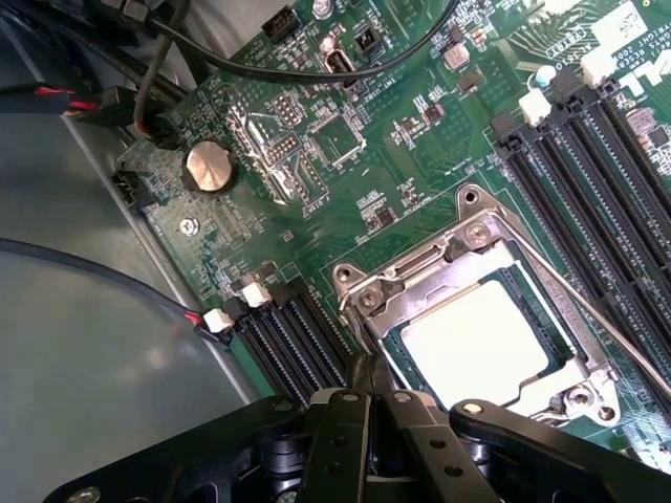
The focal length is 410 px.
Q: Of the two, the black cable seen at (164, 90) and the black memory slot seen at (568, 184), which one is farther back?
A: I'd go with the black cable.
